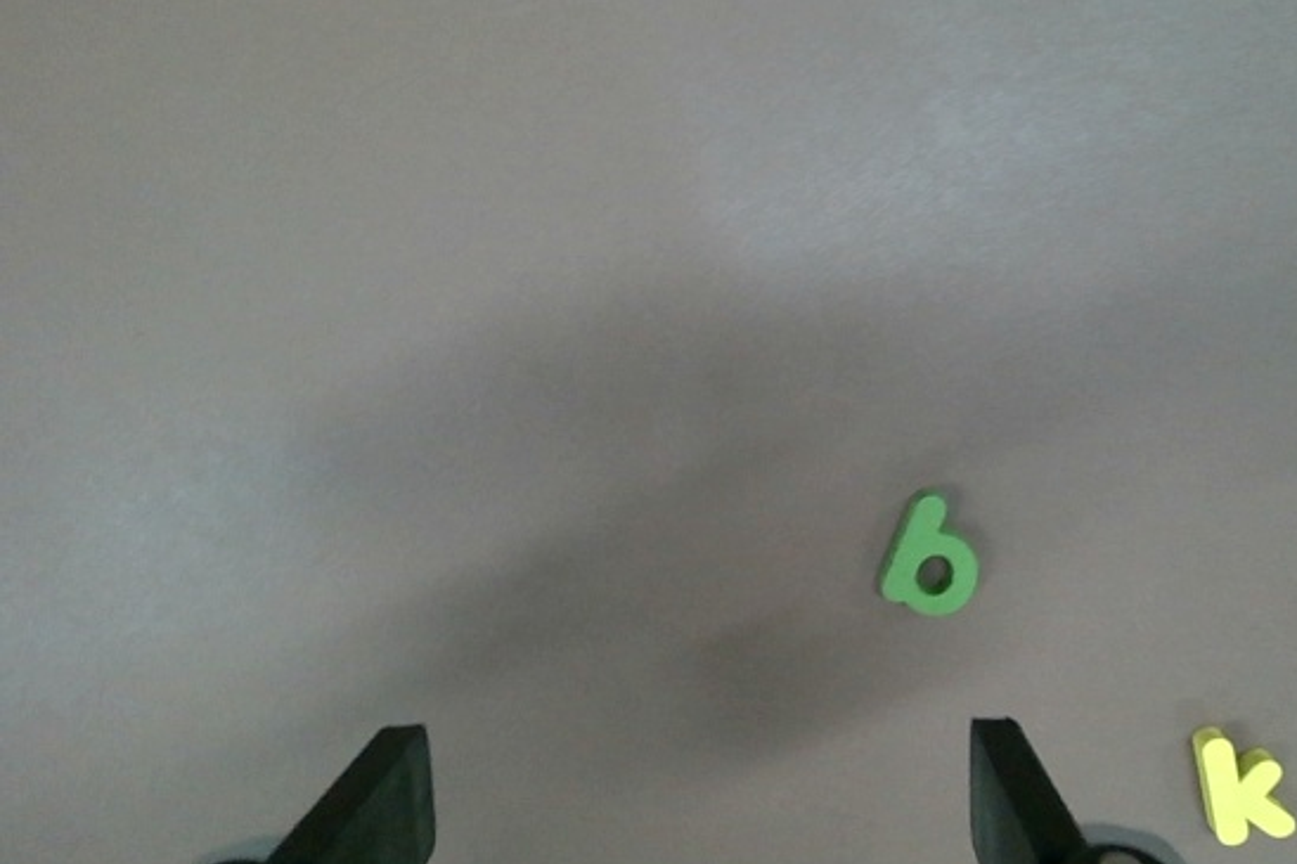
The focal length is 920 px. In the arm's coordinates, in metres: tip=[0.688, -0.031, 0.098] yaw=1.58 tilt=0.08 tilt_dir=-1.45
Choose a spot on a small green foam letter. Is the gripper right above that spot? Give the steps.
Small green foam letter: at (933, 564)
Going straight down, the gripper lands at: (749, 564)
Gap right in the image ~ 0.052 m
Gap up in the image ~ 0.000 m
Image right, in the arm's axes = (cos(yaw), sin(yaw)) = (cos(1.58), sin(1.58)) = (-0.009, 1.000)
Image up, in the arm's axes = (-sin(yaw), cos(yaw)) = (-1.000, -0.009)
Move = gap right * image right + gap up * image up = 0.052 * (-0.009, 1.000) + 0.000 * (-1.000, -0.009) = (0.000, 0.052) m
Goal = tip + move = (0.688, -0.031) + (0.000, 0.052) = (0.688, 0.021) m
Distance to move = sqrt(0.000**2 + 0.052**2) = 0.052 m
Lined up (within 0.02 m)? 0.052 >= 0.02, so no
